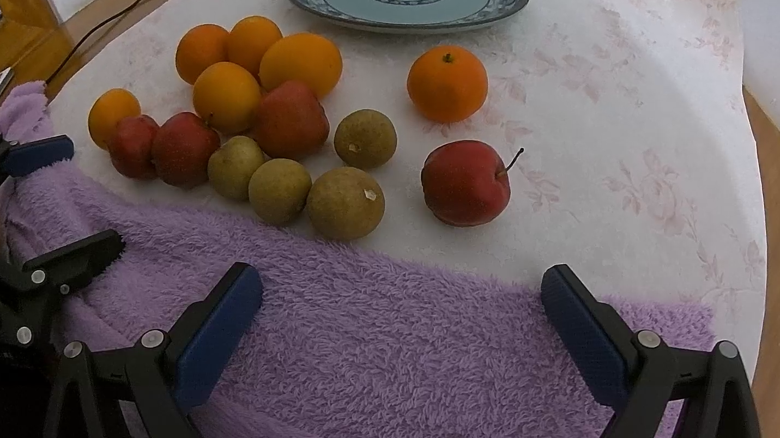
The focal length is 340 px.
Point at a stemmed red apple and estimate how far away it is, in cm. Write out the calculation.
Position in the image: (464, 182)
Edge pixels: (422, 190), (508, 177)
Size in the image = √((508 − 422)² + (190 − 177)²) = 87 px
Real size ≈ 3.0 cm
Depth = focal length × real size / size in the image = 340 × 3.0 / 87 = 11.7 cm
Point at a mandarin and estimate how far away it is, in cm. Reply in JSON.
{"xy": [447, 83], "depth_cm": 13.4}
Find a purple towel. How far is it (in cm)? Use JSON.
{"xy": [401, 351], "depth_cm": 9.5}
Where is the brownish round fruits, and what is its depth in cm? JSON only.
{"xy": [345, 202], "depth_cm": 10.8}
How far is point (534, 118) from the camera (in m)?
0.156
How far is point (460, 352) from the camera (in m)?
0.095
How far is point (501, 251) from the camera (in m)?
0.120
